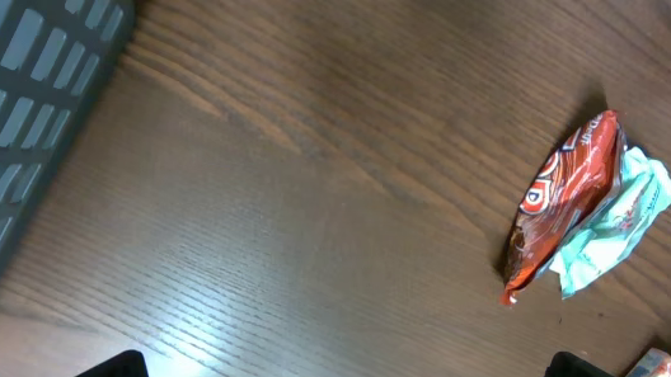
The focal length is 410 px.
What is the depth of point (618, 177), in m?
0.301
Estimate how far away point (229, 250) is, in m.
0.311
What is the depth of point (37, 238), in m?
0.294
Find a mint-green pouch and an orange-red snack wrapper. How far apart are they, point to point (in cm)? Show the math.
Mint-green pouch: pixel (597, 245), depth ≈ 30.2 cm
Orange-red snack wrapper: pixel (577, 183), depth ≈ 31.1 cm
Gap in the image plane ≈ 4.8 cm
Depth gap = 31.1 − 30.2 = 0.9 cm
Distance = √(gap in the image plane² + depth gap²) = √(4.8² + 0.9²) = 4.9 cm
